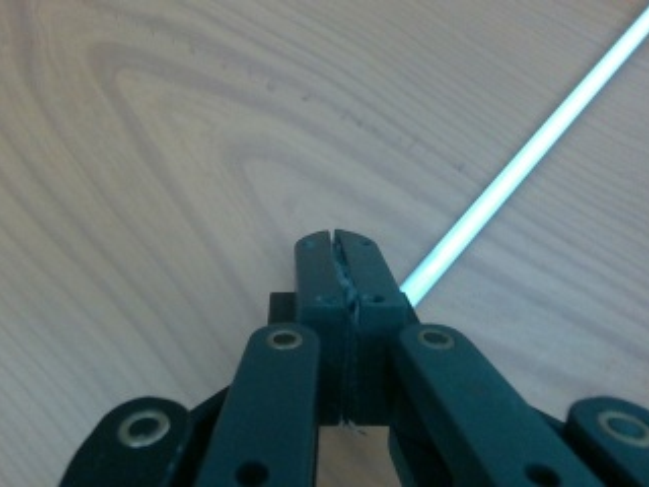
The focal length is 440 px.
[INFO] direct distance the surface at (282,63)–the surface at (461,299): 0.086 meters
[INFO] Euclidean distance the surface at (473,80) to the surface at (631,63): 0.041 meters
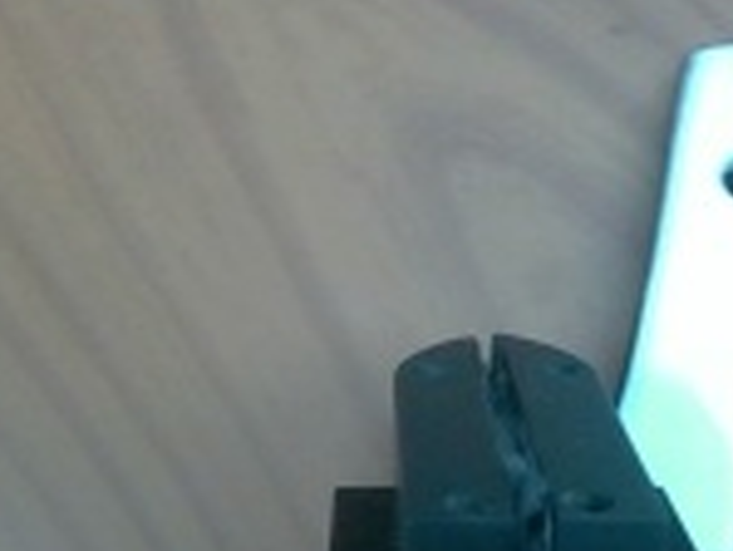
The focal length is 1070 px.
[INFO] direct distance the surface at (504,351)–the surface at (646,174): 0.032 meters
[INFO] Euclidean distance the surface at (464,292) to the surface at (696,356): 0.028 meters
